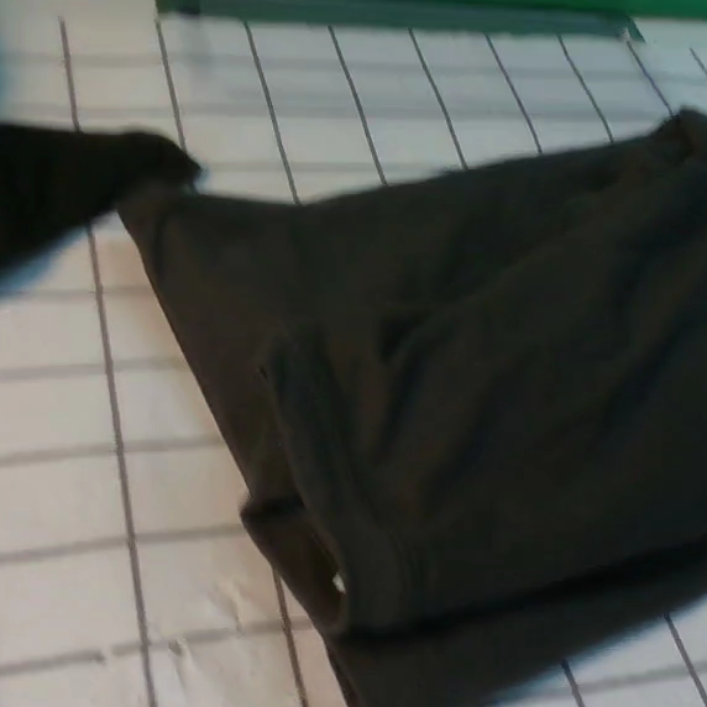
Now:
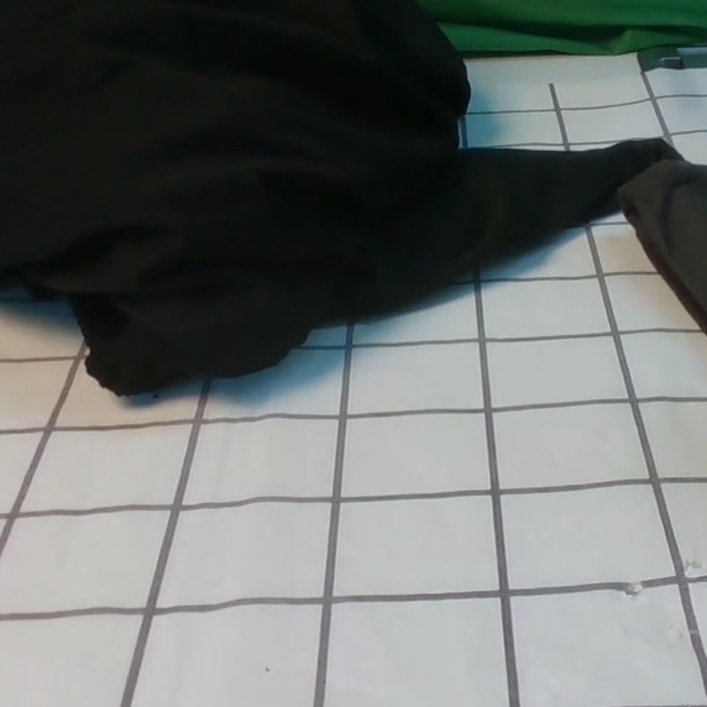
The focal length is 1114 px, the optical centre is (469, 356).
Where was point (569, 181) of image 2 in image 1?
[71, 171]
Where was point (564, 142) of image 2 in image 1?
[72, 108]
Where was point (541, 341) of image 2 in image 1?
[36, 378]
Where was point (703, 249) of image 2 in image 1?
[190, 290]
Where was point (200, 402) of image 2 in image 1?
out of view
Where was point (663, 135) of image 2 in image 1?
[171, 110]
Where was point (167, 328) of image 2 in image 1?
out of view
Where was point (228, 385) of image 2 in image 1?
out of view
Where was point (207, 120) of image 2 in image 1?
out of view
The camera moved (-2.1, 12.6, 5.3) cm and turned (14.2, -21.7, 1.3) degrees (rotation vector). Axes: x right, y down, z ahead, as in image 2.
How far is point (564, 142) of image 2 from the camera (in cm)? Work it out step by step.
In image 1: (72, 108)
Lens distortion: small
Corrected for the turn = (72, 108) rotated by (-14.2, 21.7, -1.3) degrees = (513, 401)
Parallax in y = 401 − 142 = 259 px
Pixels from centre = 401 − 356 = 45 px
Depth = (focal length × move down − pixels from centre × move ahead) ÷ parallax = (1114 × 12.6 − 45 × 5.3) ÷ 259 = (14036.4 − 238.5) ÷ 259 = 13797.9 ÷ 259 = 53.3 cm
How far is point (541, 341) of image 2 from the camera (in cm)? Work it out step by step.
In image 1: (36, 378)
Lens distortion: small
Corrected for the turn = (36, 378) rotated by (-14.2, 21.7, -1.3) degrees = (477, 658)
Parallax in y = 658 − 341 = 317 px
Pixels from centre = 658 − 356 = 302 px
Depth = (focal length × move down − pixels from centre × move ahead) ÷ parallax = (1114 × 12.6 − 302 × 5.3) ÷ 317 = (14036.4 − 1600.6) ÷ 317 = 12435.8 ÷ 317 = 39.2 cm
